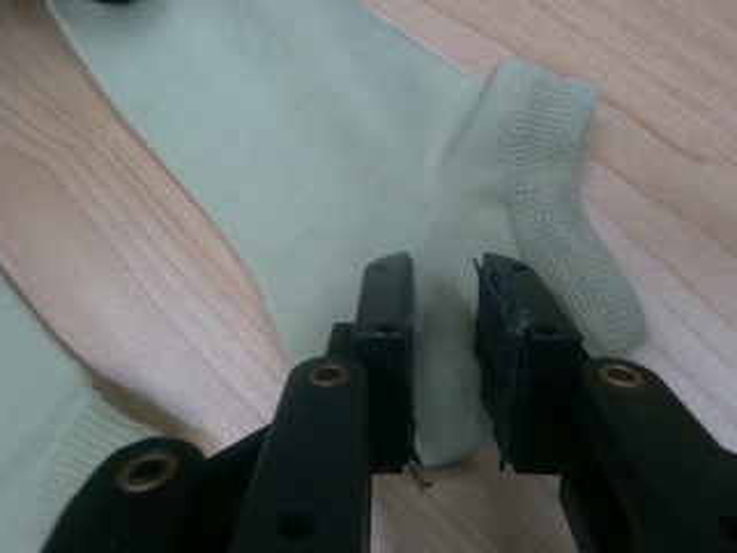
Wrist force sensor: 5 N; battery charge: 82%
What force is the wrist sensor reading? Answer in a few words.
5 N
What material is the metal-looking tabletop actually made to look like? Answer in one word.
Wood
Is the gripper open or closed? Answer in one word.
Open
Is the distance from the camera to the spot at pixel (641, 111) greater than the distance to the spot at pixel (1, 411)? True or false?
True
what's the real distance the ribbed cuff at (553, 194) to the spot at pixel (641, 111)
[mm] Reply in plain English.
It's about 50 mm.
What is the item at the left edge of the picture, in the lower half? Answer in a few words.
a pale green sock
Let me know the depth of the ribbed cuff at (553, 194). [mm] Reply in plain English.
Estimated at 99 mm.
